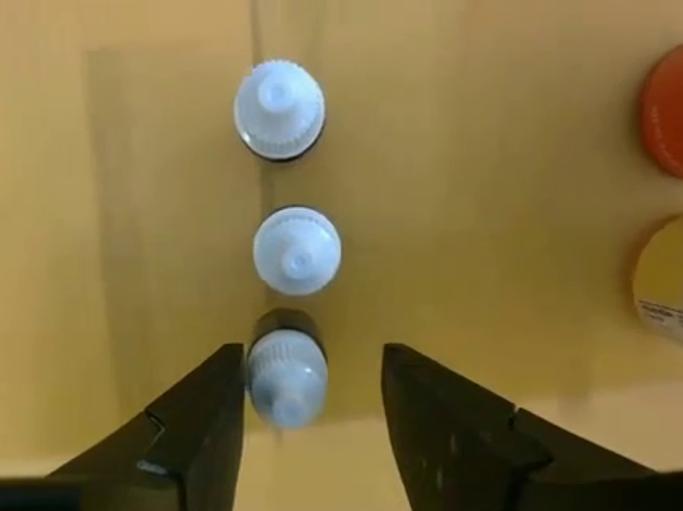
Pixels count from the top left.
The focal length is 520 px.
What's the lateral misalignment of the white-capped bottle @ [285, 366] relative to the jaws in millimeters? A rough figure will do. About 8 mm left, I think.
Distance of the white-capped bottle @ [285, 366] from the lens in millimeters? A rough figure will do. It's 101 mm away.
